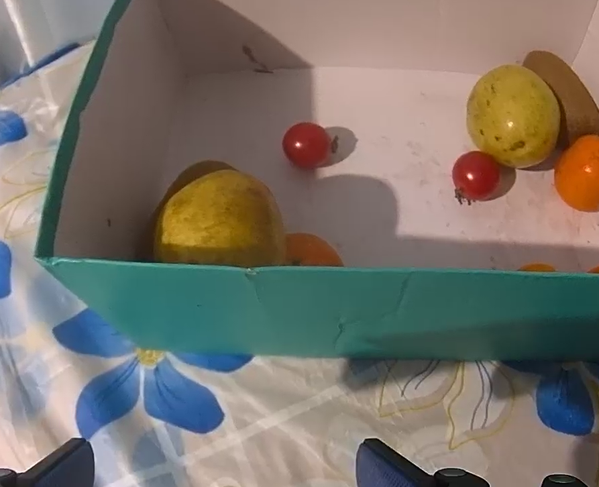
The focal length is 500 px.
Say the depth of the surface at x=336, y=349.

225 millimetres.

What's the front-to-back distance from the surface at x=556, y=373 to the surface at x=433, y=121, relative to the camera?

77 millimetres.

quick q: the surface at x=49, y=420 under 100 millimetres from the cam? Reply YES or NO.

NO.

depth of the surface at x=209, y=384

241 millimetres.

